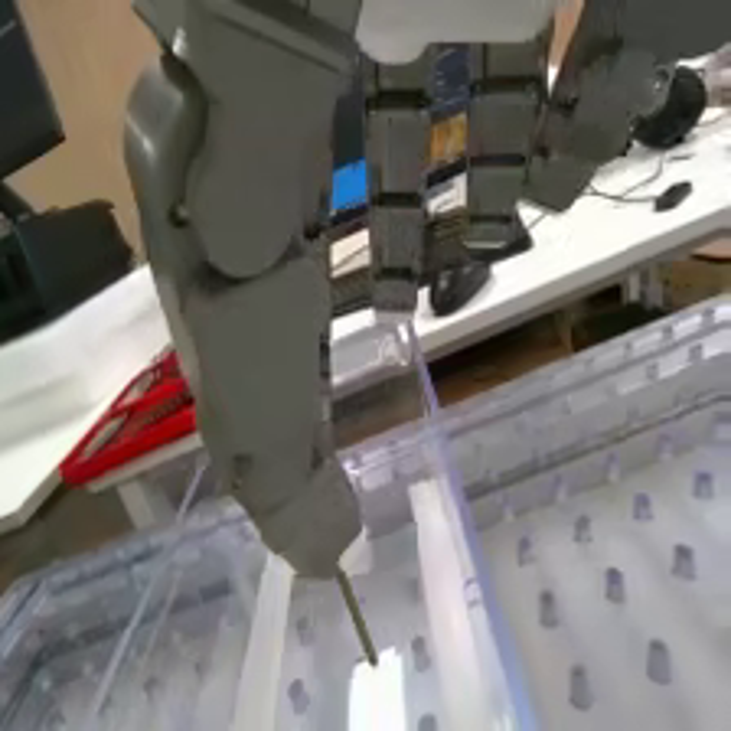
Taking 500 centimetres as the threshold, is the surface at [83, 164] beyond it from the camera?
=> no
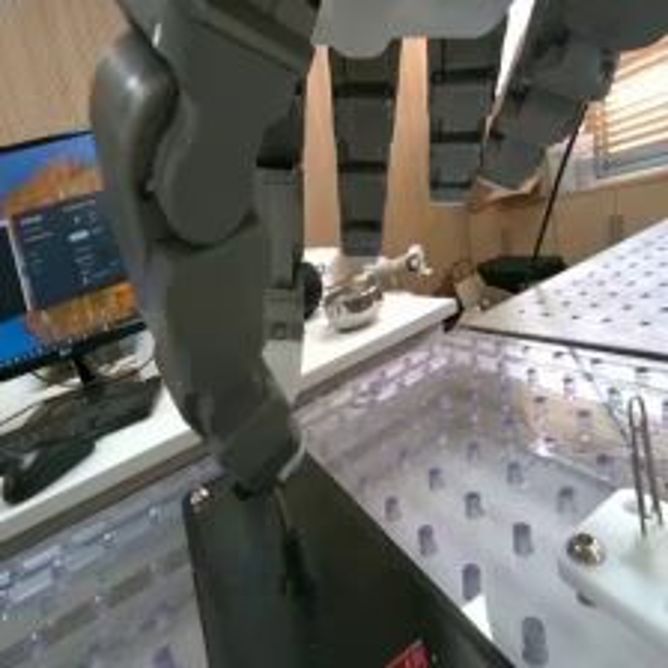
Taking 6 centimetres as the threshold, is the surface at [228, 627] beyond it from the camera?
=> yes
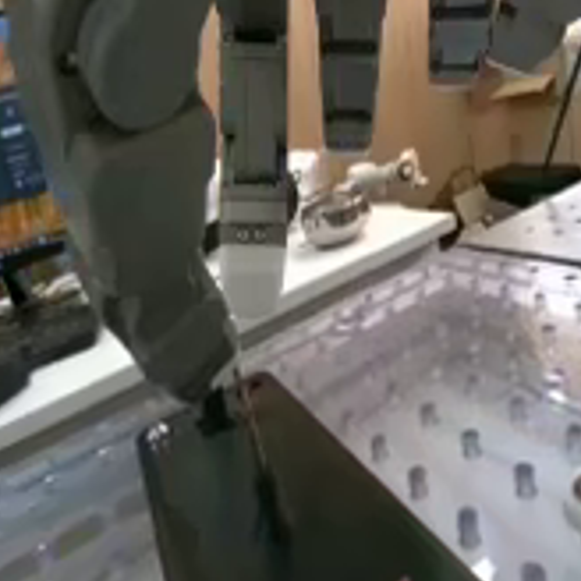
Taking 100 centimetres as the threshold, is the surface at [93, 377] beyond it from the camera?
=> no
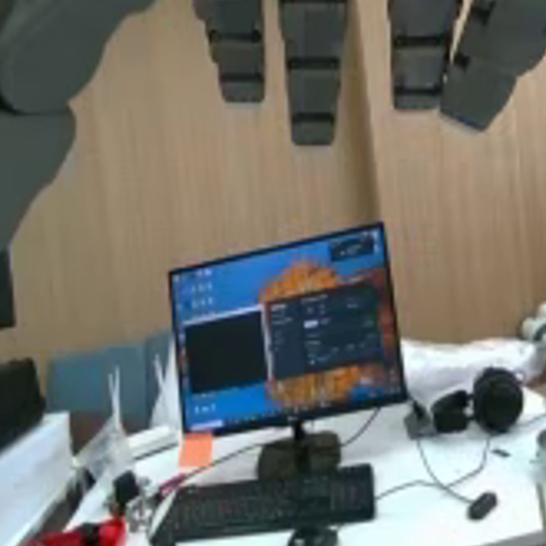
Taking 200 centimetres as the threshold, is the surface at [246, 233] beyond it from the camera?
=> yes
